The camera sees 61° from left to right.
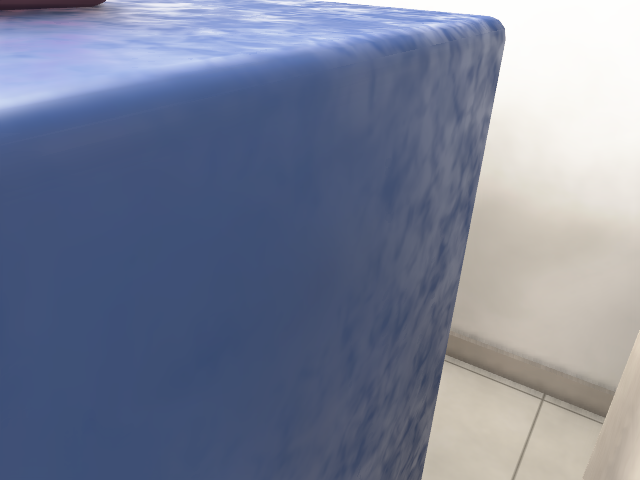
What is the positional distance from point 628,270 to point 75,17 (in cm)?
138.3

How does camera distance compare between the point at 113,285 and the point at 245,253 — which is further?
the point at 245,253

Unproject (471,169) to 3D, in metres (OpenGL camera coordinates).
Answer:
(0.157, 0.073, -0.558)

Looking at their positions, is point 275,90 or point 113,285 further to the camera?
point 275,90

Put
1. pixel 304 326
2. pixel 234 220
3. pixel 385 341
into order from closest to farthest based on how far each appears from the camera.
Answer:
pixel 234 220 < pixel 304 326 < pixel 385 341

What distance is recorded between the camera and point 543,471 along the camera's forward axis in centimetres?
133.2

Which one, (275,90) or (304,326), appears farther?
(304,326)

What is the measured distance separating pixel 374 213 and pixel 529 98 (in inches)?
43.96

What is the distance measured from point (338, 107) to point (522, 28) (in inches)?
46.31

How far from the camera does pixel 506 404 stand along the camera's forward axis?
1.533 metres

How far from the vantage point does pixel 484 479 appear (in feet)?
4.273

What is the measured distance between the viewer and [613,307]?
4.598 ft

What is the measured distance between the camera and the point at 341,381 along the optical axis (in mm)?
409

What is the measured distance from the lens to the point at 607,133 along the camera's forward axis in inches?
49.71

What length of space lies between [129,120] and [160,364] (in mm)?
102

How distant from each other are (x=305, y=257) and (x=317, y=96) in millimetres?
89

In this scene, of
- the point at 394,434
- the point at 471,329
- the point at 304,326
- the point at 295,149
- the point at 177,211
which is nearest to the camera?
the point at 177,211

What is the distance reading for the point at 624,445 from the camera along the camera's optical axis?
0.454 metres

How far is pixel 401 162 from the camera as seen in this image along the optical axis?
388 millimetres

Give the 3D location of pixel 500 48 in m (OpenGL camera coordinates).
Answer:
(0.175, 0.186, -0.523)

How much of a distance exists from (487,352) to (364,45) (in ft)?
4.839

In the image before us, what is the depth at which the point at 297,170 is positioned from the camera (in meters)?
0.272

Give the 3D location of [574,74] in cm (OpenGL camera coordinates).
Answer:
(59.2, 38.5, -125.5)
